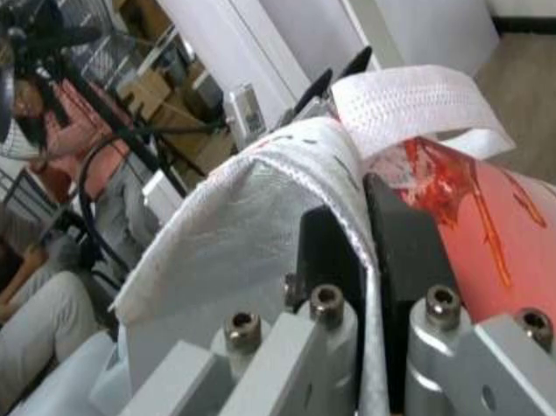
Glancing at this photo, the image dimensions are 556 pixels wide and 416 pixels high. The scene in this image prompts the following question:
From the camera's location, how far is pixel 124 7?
442.8cm

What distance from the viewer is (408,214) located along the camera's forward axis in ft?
0.387

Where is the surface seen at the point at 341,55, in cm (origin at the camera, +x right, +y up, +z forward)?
(19.8, 35.3, 128.3)

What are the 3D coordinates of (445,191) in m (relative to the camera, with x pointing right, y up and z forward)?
(0.067, 0.005, 0.164)

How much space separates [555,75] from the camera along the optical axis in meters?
1.119

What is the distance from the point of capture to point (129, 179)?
78.04 inches

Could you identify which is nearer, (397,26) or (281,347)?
(281,347)

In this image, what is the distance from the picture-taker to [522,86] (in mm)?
1201

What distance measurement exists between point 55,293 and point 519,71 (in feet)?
5.024

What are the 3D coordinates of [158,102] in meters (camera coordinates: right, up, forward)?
(-0.957, 0.640, 3.512)

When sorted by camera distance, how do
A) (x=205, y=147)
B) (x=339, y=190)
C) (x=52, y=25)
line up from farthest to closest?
(x=205, y=147), (x=52, y=25), (x=339, y=190)

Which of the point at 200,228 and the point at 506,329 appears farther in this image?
the point at 200,228

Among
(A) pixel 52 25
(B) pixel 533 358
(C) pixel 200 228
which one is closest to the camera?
(B) pixel 533 358

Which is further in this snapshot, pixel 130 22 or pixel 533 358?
pixel 130 22

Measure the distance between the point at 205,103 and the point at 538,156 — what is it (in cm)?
310.0

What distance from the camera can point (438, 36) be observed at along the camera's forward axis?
1.345 metres

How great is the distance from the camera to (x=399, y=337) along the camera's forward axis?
0.316 ft

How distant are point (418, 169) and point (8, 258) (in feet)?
7.615

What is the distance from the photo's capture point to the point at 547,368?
0.223 ft

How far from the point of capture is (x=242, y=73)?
1.222m

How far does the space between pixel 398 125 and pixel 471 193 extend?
0.117 feet

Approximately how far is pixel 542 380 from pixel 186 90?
3.923 m
